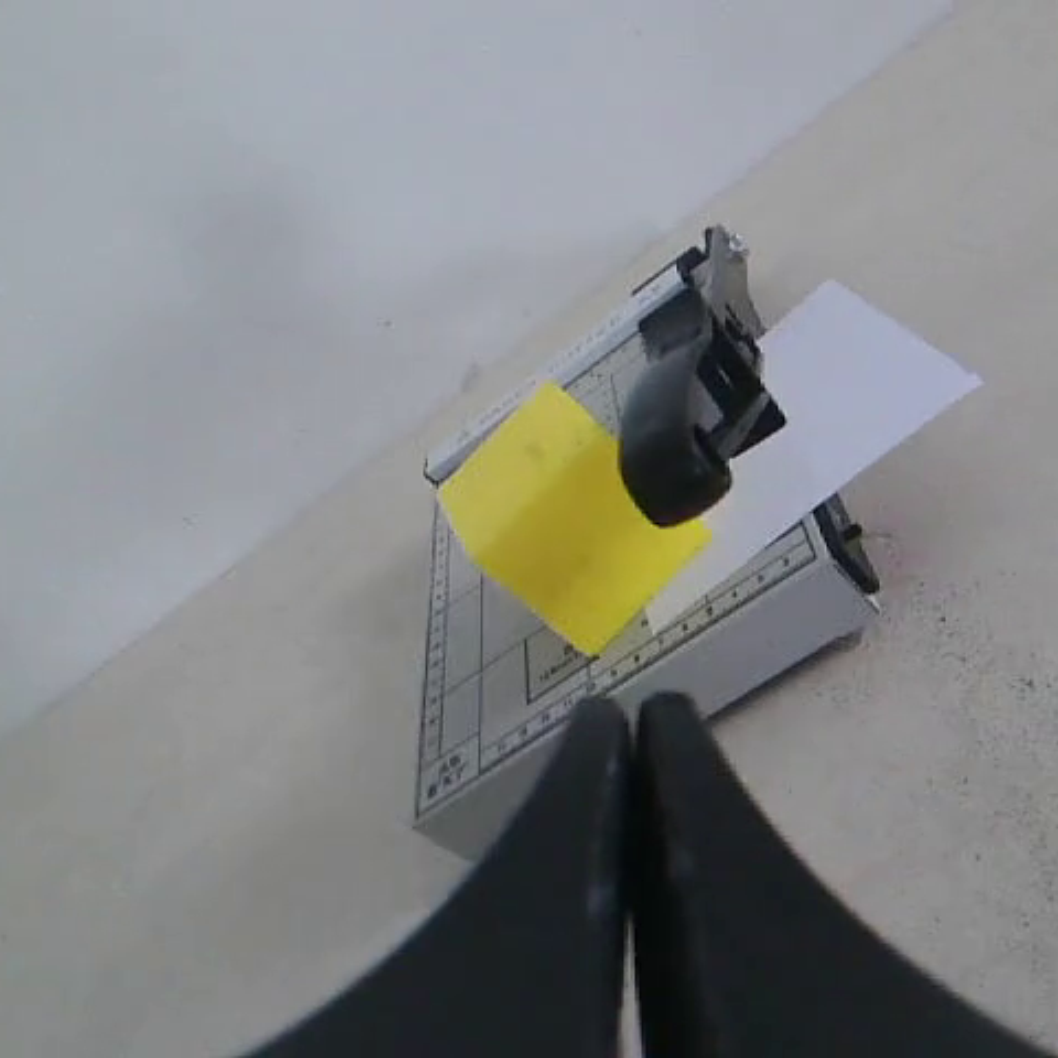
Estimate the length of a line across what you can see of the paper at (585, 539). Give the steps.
Physical size ≈ 8.1 cm
Endpoints: (483, 441), (647, 599)
Apparent size = sqrt((647 - 483)^2 + (599 - 441)^2) = 228 px
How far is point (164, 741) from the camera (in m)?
0.66
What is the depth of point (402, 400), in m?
0.70
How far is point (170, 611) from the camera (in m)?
0.79
